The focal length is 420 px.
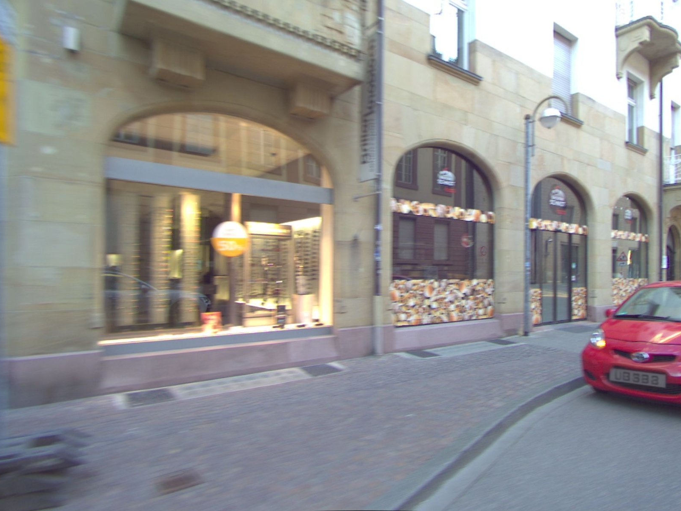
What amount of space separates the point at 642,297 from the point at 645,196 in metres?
8.96

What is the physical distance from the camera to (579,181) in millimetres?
10695

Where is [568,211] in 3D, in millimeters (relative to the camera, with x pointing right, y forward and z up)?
(6501, 11540, 1201)

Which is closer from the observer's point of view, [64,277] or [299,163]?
[64,277]

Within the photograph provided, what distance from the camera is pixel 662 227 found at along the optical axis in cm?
1486

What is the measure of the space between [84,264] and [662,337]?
636 cm

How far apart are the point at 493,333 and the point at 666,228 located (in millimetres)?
11211

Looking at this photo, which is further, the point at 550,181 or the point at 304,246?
the point at 550,181

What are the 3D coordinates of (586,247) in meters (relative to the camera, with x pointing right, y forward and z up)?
(6.78, 11.09, 0.22)

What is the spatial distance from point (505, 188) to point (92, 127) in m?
7.54

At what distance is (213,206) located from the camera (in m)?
16.0

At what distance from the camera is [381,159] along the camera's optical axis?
703 cm

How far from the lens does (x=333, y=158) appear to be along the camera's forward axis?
654cm

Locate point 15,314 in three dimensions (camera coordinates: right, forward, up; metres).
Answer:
(-3.24, 4.43, -0.57)

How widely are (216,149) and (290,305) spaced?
320 centimetres

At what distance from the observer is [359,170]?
6.68 metres

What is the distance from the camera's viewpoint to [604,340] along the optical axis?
480 cm

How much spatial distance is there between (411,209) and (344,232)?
68.7 inches

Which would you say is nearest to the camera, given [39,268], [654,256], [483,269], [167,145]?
[39,268]

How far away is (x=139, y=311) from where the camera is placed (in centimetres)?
2102

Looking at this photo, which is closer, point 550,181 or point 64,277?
point 64,277

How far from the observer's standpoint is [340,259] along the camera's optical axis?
6602 mm

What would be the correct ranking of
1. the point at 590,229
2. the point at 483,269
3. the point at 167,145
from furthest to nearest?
the point at 590,229, the point at 483,269, the point at 167,145
